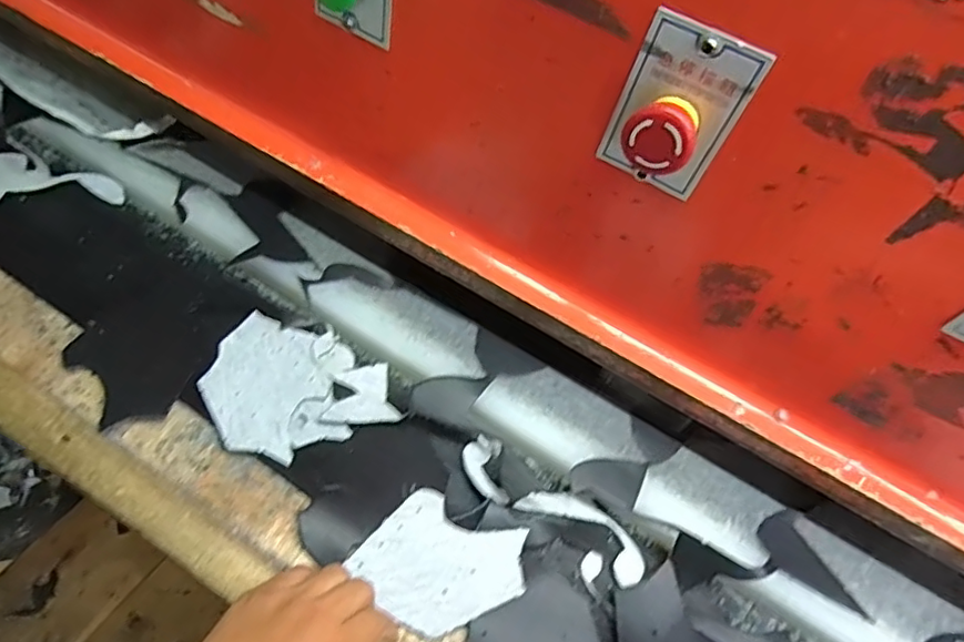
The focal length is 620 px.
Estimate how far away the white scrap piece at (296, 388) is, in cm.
53.4
